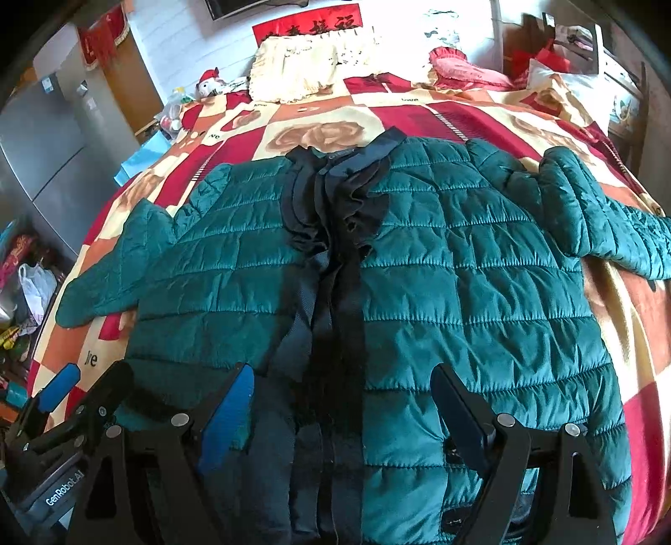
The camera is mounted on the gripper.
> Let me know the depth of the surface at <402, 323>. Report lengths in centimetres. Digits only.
15.8
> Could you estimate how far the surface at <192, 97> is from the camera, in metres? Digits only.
0.795
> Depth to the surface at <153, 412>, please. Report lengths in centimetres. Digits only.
14.6
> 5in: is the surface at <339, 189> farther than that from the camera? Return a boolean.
true
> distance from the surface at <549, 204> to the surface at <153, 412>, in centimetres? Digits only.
37.5
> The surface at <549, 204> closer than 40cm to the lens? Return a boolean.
true
